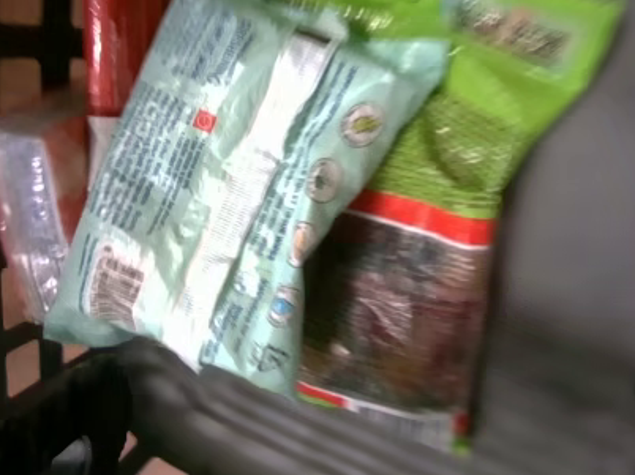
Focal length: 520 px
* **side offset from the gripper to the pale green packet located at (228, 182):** left by 4.4 centimeters
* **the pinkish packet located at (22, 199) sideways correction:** left by 10.7 centimeters
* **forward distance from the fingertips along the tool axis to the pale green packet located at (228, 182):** 6.0 centimeters
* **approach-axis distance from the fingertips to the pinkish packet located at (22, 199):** 6.4 centimeters
